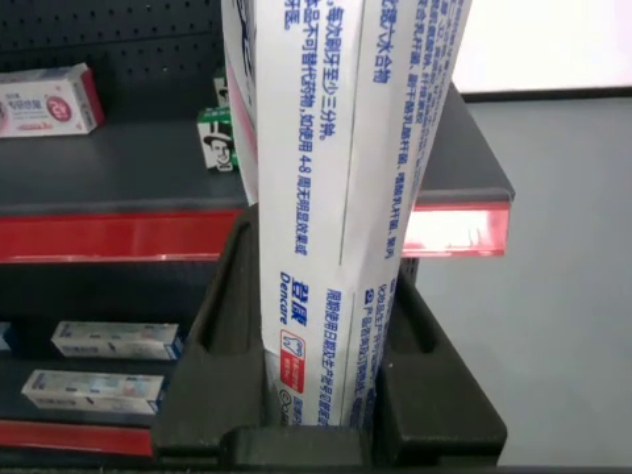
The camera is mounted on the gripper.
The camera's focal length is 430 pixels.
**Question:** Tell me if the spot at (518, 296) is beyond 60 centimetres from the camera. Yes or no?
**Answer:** Yes

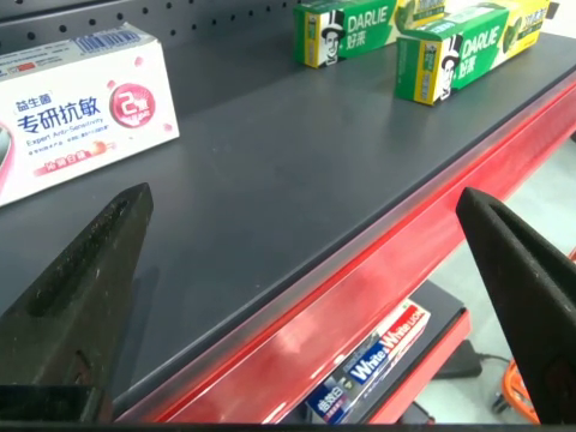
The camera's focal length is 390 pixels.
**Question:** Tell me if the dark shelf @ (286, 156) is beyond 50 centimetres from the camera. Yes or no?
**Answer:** No

